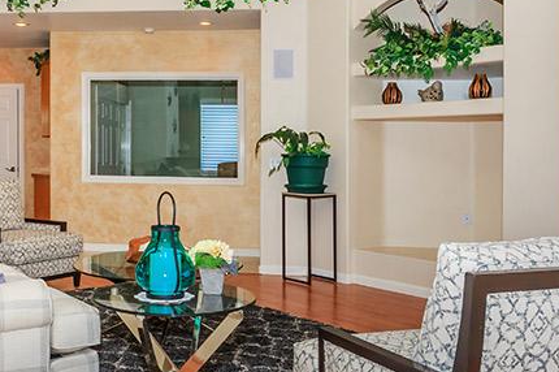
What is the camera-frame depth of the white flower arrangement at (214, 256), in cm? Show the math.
Edges: (188, 252), (237, 259)
Real size across the view ~ 20.3 cm
Apparent size = sqrt((237 - 188)**2 + (259 - 252)**2) = 49 px
Focal length ~ 740 px
Distance from the camera = focal length * real size / apparent size = 740 * 20.3 / 49 = 306.6 cm
